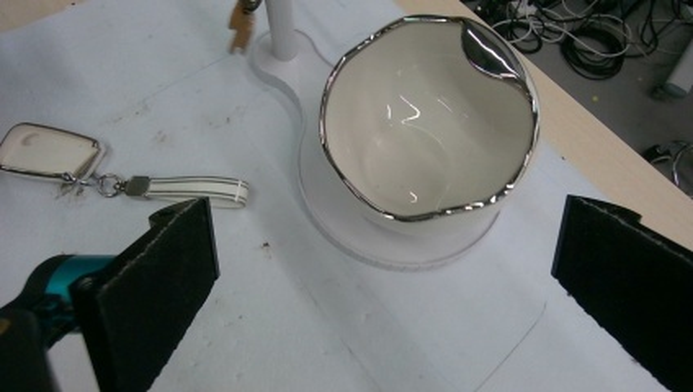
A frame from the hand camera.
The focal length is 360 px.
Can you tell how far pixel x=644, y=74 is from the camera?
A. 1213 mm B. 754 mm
A
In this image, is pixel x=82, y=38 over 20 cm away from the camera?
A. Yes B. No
A
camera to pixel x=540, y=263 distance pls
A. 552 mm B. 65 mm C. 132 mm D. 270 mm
D
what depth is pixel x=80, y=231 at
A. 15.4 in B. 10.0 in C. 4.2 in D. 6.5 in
B
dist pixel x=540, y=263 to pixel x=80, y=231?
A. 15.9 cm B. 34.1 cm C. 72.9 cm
B
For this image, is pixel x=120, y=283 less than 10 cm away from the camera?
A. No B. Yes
B
